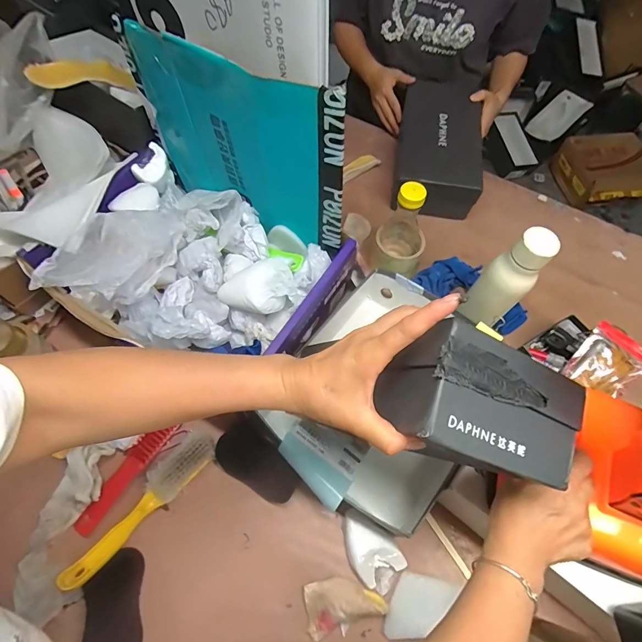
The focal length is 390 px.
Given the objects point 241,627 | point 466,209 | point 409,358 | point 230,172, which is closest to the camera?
point 409,358

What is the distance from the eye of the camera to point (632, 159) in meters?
1.69

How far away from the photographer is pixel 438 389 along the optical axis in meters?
0.28

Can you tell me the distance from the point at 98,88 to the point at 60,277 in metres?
0.33

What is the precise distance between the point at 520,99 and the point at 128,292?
2079 mm

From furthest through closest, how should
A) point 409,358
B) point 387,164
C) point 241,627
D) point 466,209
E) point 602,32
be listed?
1. point 602,32
2. point 387,164
3. point 466,209
4. point 241,627
5. point 409,358

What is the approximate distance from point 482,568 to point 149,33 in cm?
68.5

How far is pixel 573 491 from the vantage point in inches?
14.50

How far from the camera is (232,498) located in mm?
560

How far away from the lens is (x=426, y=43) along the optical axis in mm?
879

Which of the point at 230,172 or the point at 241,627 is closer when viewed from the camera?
the point at 241,627

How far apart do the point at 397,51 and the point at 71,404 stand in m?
0.99

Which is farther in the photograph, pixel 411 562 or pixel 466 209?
pixel 466 209

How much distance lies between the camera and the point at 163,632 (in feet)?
1.61

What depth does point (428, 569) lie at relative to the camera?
520 mm

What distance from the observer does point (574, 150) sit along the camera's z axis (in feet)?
5.58

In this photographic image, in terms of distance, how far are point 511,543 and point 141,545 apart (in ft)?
1.52

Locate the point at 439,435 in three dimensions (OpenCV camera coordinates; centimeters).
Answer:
(8.3, 8.1, 27.7)

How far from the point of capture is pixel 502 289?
55.0cm

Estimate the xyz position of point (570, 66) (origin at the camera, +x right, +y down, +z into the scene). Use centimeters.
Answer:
(115.8, -117.8, 182.1)

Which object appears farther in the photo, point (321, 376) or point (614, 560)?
point (614, 560)

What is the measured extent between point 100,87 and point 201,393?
599 mm

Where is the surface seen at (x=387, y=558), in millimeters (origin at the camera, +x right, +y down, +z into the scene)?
(88, 314, 519)
